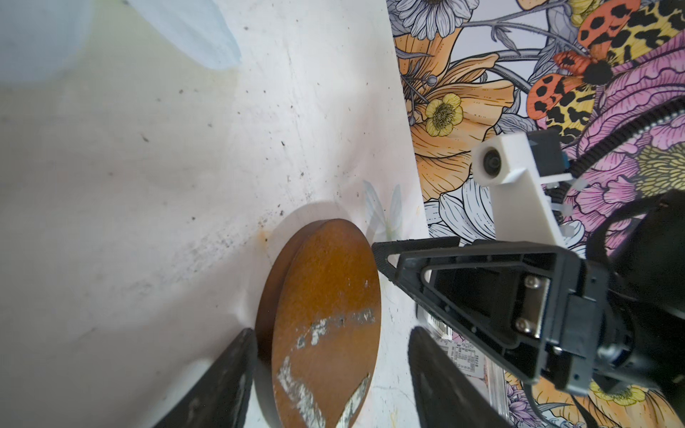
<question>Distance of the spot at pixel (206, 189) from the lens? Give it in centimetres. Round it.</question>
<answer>Around 9 centimetres.</answer>
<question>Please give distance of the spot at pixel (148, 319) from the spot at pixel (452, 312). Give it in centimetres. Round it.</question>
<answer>Around 14 centimetres, point to point.</answer>
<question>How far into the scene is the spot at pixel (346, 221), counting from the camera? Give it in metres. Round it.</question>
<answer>Its depth is about 0.15 metres.</answer>
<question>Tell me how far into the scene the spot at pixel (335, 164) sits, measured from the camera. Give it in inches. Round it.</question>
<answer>7 inches or so.</answer>
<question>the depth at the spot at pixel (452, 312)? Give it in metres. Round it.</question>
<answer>Approximately 0.13 metres.</answer>
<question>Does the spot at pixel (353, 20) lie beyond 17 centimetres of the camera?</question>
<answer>Yes</answer>
